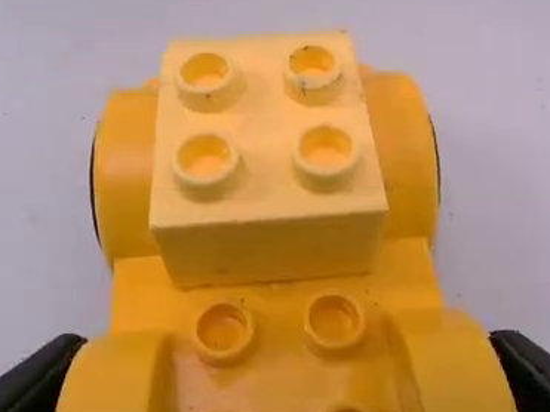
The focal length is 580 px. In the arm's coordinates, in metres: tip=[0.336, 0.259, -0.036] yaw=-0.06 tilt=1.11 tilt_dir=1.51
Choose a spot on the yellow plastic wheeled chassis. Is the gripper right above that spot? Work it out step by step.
Yellow plastic wheeled chassis: pixel (283, 291)
Going straight down, the gripper lands at: (290, 366)
Gap right in the picture: about -0.001 m
Gap up in the picture: about 0.005 m
Picture right, in the arm's axes = (cos(yaw), sin(yaw)) = (cos(-0.06), sin(-0.06)) = (0.998, -0.060)
Picture up, in the arm's axes = (-sin(yaw), cos(yaw)) = (0.060, 0.998)
Move = gap right * picture right + gap up * picture up = -0.001 * (0.998, -0.060) + 0.005 * (0.060, 0.998) = (-0.001, 0.005) m
Target = tip + move = (0.336, 0.259) + (-0.001, 0.005) = (0.335, 0.264) m
Length of the move = sqrt((-0.001)^2 + 0.005^2) = 0.005 m
Lined up (within 0.02 m)? 0.005 < 0.02, so yes
